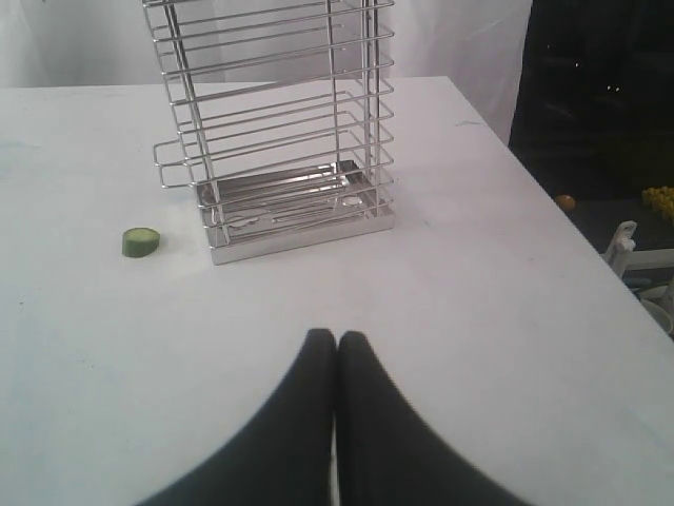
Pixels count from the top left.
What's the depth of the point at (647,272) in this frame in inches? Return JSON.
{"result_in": 17.7}
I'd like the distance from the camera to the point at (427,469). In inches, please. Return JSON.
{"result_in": 2.5}
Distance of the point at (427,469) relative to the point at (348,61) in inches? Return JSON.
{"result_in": 30.8}
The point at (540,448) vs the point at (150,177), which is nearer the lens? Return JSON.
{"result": "point at (540,448)"}
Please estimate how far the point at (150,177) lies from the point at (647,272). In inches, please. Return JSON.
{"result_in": 18.6}
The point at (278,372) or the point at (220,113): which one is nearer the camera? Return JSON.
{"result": "point at (278,372)"}
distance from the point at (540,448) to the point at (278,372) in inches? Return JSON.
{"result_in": 6.1}
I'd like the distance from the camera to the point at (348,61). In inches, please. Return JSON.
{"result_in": 31.2}
